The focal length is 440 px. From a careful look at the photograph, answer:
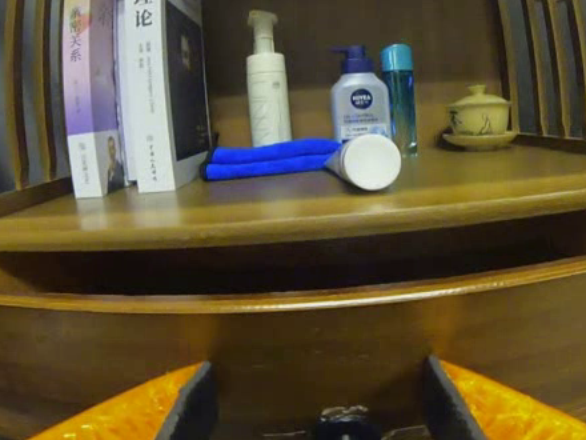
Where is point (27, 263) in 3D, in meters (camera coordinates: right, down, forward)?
(-0.197, 0.039, 0.280)

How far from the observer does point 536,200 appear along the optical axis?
217mm

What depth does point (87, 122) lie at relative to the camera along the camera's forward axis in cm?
35.5

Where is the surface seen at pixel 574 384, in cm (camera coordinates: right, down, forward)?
(11.4, 8.1, 14.1)

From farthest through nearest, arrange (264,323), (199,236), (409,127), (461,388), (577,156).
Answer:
1. (409,127)
2. (577,156)
3. (199,236)
4. (264,323)
5. (461,388)

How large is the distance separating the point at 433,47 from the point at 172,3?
347 mm

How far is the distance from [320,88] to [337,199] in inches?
13.22

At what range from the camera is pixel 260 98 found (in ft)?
1.523

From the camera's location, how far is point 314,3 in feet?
1.698

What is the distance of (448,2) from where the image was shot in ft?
1.648

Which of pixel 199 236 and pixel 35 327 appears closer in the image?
pixel 35 327

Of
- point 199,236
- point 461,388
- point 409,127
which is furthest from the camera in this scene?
point 409,127

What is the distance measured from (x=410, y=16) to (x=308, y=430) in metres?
0.566

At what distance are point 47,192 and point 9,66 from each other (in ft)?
0.477

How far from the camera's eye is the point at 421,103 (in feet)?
1.784

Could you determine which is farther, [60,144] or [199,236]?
[60,144]

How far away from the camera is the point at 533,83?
1.443 feet

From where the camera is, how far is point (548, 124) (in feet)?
1.416

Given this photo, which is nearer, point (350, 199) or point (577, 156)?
point (350, 199)

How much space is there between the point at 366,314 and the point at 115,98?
13.82 inches

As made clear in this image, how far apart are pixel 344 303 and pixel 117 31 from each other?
1.261 feet

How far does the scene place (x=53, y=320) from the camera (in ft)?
0.476

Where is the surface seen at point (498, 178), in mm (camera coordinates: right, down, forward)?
(146, -33, 286)
